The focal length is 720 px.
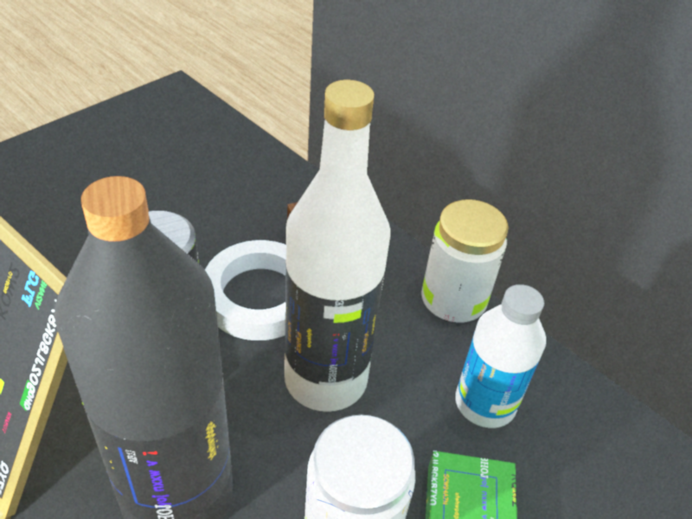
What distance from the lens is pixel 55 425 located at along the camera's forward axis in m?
0.61

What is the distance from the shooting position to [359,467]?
46.6 centimetres

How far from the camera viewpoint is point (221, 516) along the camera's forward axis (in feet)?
1.83

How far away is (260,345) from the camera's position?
0.68 m

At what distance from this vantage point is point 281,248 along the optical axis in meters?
0.74

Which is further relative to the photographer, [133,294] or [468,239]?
[468,239]

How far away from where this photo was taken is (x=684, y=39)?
0.74 meters

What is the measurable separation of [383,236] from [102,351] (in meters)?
0.22

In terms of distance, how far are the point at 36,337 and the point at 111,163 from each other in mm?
389

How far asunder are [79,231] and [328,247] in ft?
1.26

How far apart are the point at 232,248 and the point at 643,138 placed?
481 mm

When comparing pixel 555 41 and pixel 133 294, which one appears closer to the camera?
pixel 133 294

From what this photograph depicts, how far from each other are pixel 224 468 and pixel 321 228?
0.19m

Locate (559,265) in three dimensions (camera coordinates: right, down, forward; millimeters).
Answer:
(298, 8, 1012)

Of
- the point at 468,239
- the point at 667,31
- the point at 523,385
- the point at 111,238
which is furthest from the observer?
the point at 667,31

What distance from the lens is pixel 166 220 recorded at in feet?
2.01

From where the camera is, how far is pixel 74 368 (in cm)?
40.0

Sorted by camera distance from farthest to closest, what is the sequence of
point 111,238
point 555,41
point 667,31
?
point 555,41 → point 667,31 → point 111,238

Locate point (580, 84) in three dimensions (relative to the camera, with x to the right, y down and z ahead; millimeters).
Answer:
(276, -206, 850)

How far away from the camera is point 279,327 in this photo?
2.226ft

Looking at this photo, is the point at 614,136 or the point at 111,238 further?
the point at 614,136

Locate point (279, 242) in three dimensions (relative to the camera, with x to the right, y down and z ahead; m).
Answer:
(-0.071, -0.018, 0.777)

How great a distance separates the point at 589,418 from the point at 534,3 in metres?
0.48
